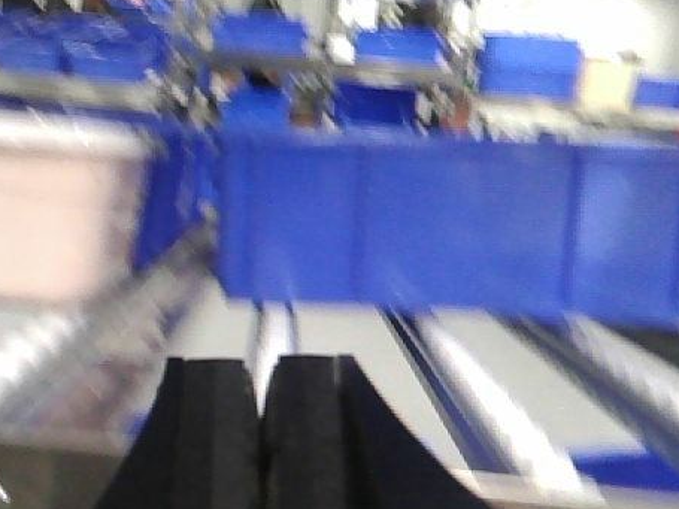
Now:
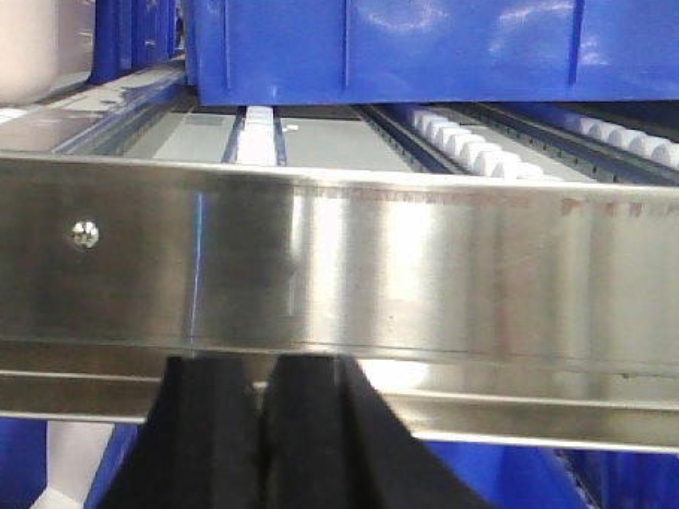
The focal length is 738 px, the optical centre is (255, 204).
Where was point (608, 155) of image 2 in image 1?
[601, 382]
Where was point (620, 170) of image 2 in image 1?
[613, 400]
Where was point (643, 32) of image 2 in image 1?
[627, 266]
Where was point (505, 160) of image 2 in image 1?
[496, 403]
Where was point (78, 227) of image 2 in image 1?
out of view
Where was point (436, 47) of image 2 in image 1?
[440, 268]
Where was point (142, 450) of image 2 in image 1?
on the gripper
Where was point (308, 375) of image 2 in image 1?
on the gripper
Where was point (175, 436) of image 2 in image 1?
on the gripper
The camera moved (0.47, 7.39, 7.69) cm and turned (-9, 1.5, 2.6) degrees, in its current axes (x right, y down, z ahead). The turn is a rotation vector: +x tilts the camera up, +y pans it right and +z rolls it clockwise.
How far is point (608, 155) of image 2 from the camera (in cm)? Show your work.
In image 1: (601, 382)
Lens distortion: small
Without the rotation = (601, 382) rotated by (9, -1.5, -2.6) degrees = (575, 247)
Disparity in y = 247 - 155 = 92 px
Pixels from centre = 247 - 204 = 43 px
Depth = (focal length * move down - pixels from centre * move ahead) / disparity = (738 * 7.39 - 43 * 7.69) / 92 = (5453.82 - 330.67) / 92 = 5123.15 / 92 = 55.7 cm
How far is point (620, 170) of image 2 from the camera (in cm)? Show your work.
In image 1: (613, 400)
Lens distortion: small
Without the rotation = (613, 400) rotated by (9, -1.5, -2.6) degrees = (586, 263)
Disparity in y = 263 - 170 = 93 px
Pixels from centre = 263 - 204 = 59 px
Depth = (focal length * move down - pixels from centre * move ahead) / disparity = (738 * 7.39 - 59 * 7.69) / 93 = (5453.82 - 453.71) / 93 = 5000.11 / 93 = 53.8 cm
